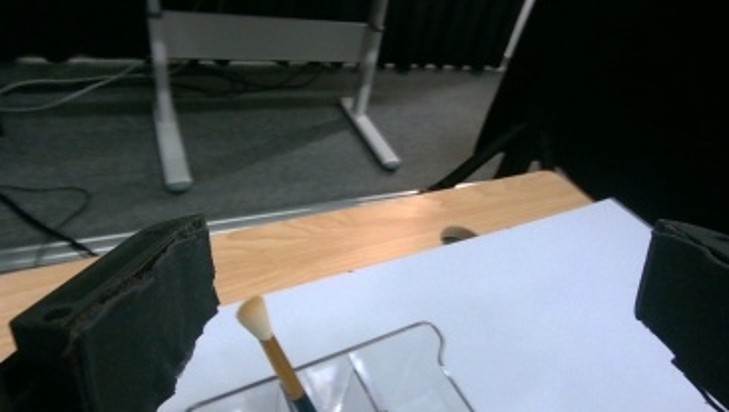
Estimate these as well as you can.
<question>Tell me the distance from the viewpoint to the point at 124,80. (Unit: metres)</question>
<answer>1.76</answer>
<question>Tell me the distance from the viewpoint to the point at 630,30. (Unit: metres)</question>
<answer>1.18</answer>
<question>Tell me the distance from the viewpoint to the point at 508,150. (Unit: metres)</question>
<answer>1.55</answer>
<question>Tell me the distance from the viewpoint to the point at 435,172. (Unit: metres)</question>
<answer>1.69</answer>
